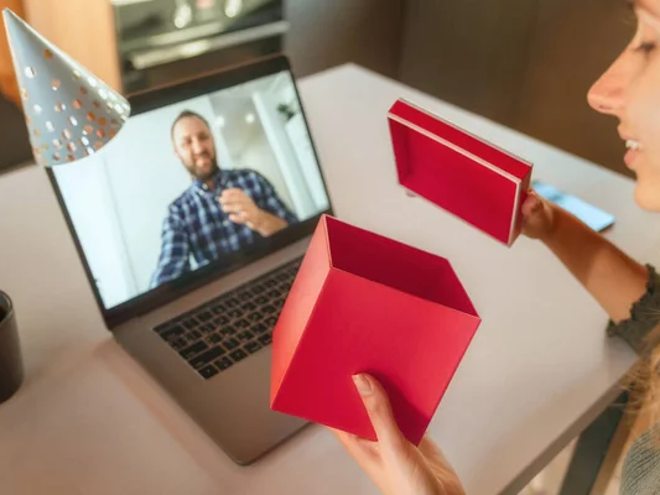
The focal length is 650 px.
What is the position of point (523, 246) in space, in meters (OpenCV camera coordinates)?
(0.26, 0.00, 0.89)

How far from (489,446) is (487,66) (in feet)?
6.65

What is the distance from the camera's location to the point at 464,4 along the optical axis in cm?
238

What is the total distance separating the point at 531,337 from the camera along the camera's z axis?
0.75 metres

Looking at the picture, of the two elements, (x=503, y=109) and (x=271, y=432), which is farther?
(x=503, y=109)

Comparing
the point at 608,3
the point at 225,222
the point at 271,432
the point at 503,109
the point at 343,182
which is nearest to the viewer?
the point at 271,432

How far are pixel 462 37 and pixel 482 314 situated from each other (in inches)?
75.0

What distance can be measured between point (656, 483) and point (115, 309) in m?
0.55

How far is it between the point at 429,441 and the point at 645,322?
1.02ft

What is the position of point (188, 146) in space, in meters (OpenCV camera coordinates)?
(-0.16, -0.12, 0.75)

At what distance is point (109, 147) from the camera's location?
70 cm

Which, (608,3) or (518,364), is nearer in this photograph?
(518,364)

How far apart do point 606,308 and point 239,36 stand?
176cm

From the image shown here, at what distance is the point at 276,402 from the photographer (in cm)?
53

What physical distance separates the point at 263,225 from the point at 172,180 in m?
0.14

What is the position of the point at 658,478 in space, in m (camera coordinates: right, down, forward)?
(0.28, 0.20, 0.57)

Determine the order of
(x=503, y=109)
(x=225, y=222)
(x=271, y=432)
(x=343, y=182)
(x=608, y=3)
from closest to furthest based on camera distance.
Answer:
(x=271, y=432)
(x=225, y=222)
(x=343, y=182)
(x=608, y=3)
(x=503, y=109)

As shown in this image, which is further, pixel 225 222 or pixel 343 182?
pixel 343 182

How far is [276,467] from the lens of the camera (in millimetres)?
597

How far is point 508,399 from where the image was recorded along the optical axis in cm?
67

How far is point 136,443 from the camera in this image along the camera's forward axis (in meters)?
0.60

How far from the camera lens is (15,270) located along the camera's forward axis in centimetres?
81

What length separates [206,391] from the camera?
646 mm
